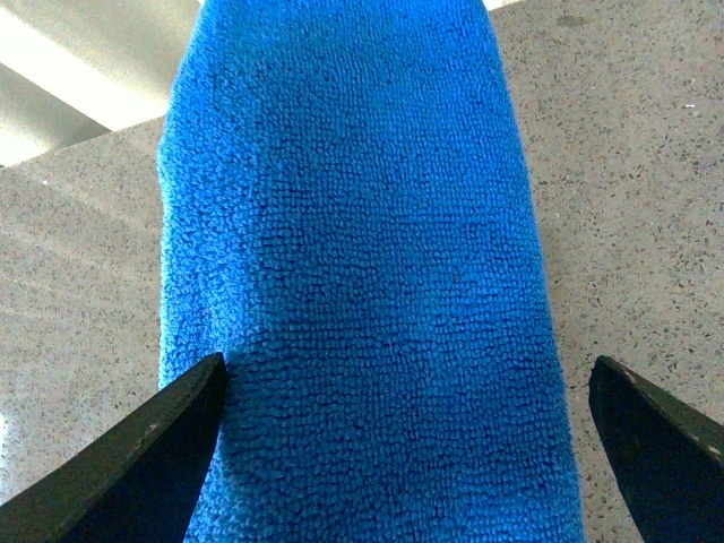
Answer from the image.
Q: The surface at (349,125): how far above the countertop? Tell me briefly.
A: It's 152 millimetres up.
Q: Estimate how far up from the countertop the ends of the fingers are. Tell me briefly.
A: I'd estimate 145 millimetres.
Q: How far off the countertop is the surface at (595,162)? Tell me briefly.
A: Its height is 0 millimetres.
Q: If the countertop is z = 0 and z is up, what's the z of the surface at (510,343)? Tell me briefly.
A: Its height is 136 millimetres.
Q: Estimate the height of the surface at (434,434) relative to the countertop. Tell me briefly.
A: It's 144 millimetres up.
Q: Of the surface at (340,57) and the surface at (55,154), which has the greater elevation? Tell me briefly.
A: It's the surface at (340,57).
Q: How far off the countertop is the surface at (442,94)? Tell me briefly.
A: It's 140 millimetres up.
